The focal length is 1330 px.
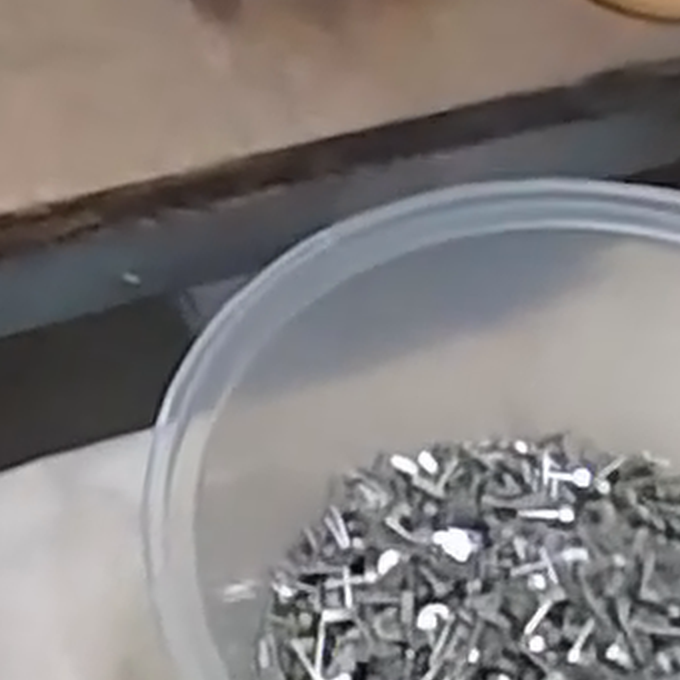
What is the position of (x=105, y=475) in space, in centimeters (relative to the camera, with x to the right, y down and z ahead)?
(-5.0, 2.9, 28.0)

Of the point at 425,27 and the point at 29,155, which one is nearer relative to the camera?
the point at 29,155

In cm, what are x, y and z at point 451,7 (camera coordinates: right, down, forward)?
(2.6, -8.1, 34.0)

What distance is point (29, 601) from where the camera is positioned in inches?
10.01

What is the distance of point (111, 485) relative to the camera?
276 millimetres

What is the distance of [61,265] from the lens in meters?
0.331

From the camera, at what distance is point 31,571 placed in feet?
0.852

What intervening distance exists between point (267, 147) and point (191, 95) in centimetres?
2.4

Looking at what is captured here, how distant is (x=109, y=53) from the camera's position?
1.048ft

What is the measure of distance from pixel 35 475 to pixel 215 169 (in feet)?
0.258

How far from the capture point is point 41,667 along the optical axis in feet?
0.802

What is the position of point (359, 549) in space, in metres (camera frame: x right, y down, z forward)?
(0.003, 0.038, 0.244)

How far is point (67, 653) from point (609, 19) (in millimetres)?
205

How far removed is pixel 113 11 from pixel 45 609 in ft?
0.503

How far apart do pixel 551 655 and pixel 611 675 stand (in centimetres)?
1.0

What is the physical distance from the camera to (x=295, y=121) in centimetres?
31.0

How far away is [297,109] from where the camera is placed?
0.313 m

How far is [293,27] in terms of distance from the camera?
1.098ft

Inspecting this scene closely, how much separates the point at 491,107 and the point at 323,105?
4.1cm
